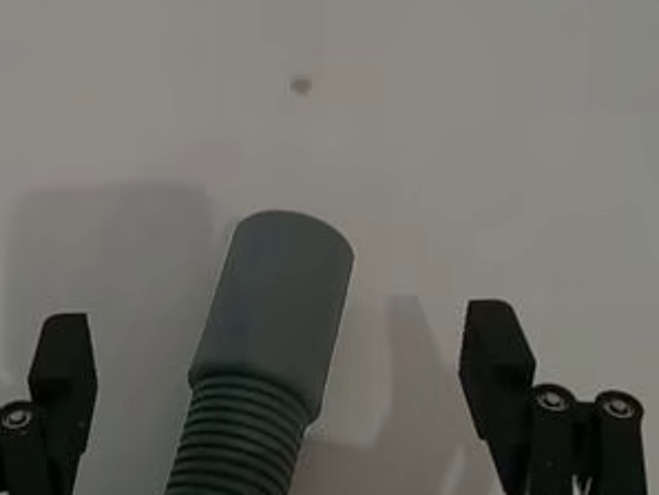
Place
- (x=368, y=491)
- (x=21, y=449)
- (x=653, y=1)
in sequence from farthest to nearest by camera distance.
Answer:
(x=653, y=1) > (x=368, y=491) > (x=21, y=449)

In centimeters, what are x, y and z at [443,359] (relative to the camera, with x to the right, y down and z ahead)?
(2.7, 2.6, 21.1)

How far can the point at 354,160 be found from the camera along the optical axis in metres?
0.23

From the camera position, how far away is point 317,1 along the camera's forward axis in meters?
0.26

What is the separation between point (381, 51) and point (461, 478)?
12.0cm

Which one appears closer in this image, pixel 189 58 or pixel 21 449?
pixel 21 449

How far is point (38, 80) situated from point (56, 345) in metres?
0.10

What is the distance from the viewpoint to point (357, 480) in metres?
0.20

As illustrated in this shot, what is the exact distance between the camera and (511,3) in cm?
26.2

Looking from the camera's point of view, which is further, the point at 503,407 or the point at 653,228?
the point at 653,228

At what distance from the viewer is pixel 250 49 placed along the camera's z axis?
24.6cm

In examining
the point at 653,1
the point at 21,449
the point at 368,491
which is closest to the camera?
the point at 21,449

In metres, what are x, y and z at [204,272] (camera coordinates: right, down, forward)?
(-0.032, 0.006, 0.218)

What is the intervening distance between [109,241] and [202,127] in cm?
4.1

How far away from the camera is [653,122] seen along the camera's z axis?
24.7 cm

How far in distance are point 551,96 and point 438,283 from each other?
0.07 m

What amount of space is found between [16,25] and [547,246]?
0.16 m

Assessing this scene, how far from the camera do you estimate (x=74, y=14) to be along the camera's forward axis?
244 millimetres

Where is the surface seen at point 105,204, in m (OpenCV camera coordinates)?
(-0.058, -0.011, 0.221)

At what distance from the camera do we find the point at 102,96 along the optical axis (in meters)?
0.23

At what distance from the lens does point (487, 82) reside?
24.8 centimetres

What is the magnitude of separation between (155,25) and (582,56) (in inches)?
4.84
